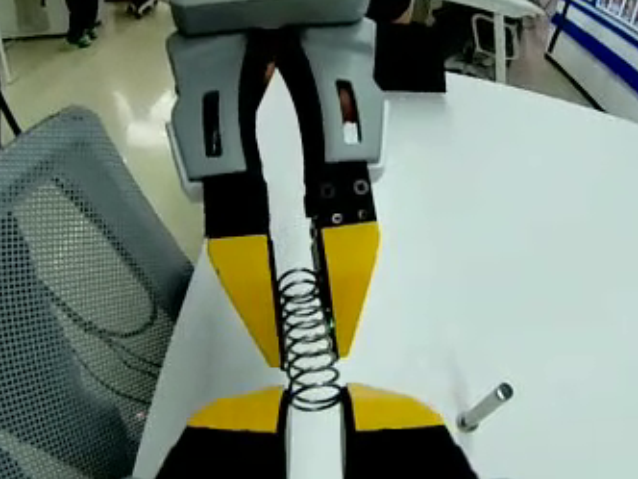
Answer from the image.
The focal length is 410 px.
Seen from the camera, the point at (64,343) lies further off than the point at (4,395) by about 0.051 meters.
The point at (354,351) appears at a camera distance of 0.296 meters.
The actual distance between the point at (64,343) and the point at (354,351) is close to 0.209 meters.
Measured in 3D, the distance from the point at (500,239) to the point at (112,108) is 2.228 meters.
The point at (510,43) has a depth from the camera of 2.050 meters.
